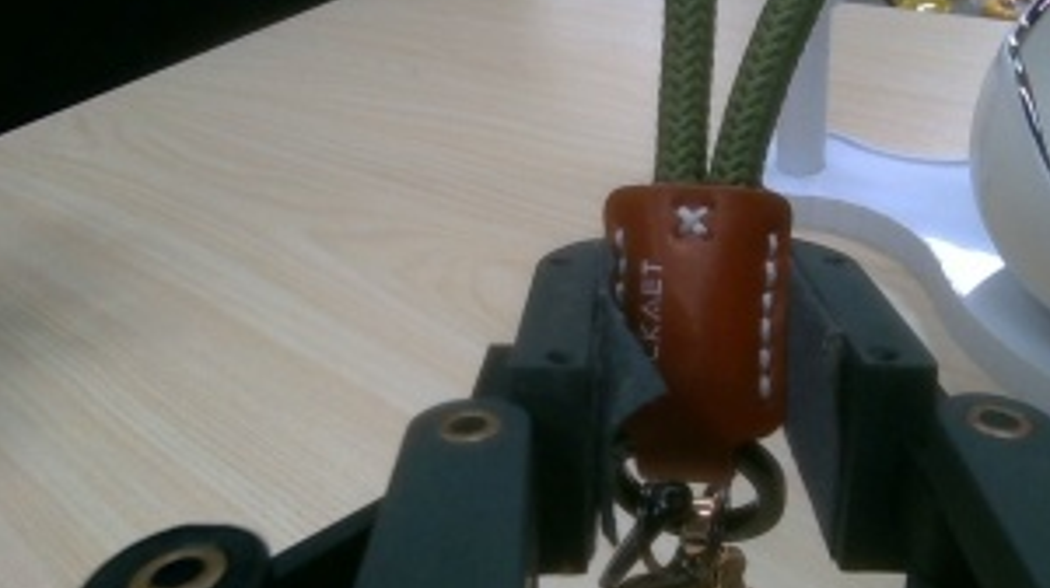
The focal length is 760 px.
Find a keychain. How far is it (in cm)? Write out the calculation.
Location: (698, 225)
Edge pixels: (607, 232), (788, 257)
Apparent size = sqrt((788 - 607)^2 + (257 - 232)^2) = 183 px
Actual size: about 2.0 cm
Depth = focal length * actual size / apparent size = 760 * 2.0 / 183 = 8.3 cm
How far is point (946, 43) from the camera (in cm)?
43.2
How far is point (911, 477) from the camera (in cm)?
7.3
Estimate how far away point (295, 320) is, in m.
0.289
